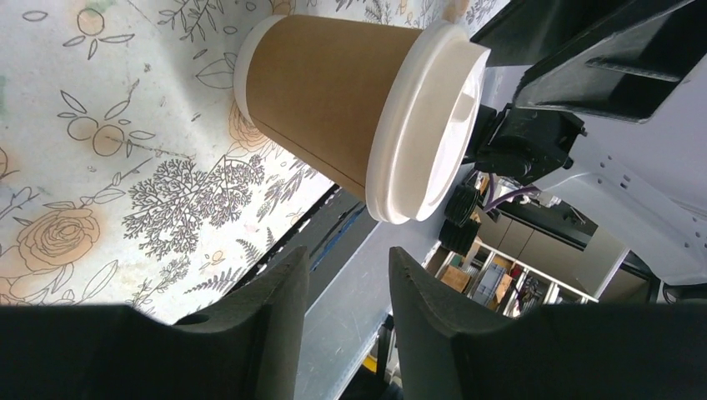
(1) whats the distance gripper tips -> the lid at (x=430, y=108)
Options: 0.042 metres | 0.064 metres
Solution: 0.064 metres
(2) How far do the fingertips need to slide left or right to match up with the tan paper cup at (x=357, y=91)?
Solution: right: 0.003 metres
(3) How far forward is the tan paper cup at (x=357, y=91), measured from the fingertips along where the gripper points?
Options: 0.020 metres | 0.036 metres
Solution: 0.036 metres
